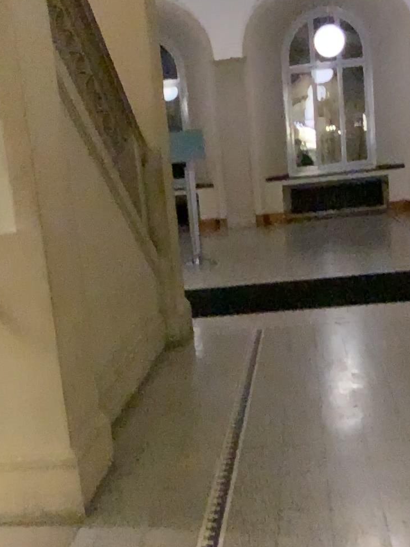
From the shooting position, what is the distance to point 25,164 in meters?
3.49

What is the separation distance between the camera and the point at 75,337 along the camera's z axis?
394cm

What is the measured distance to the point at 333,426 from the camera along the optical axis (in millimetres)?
4416

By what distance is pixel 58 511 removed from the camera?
3.61m

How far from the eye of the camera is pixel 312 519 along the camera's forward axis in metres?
3.33

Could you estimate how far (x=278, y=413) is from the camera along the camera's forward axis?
4.68m

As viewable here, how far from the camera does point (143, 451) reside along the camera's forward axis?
14.1 feet

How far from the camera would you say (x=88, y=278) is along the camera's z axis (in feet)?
15.2
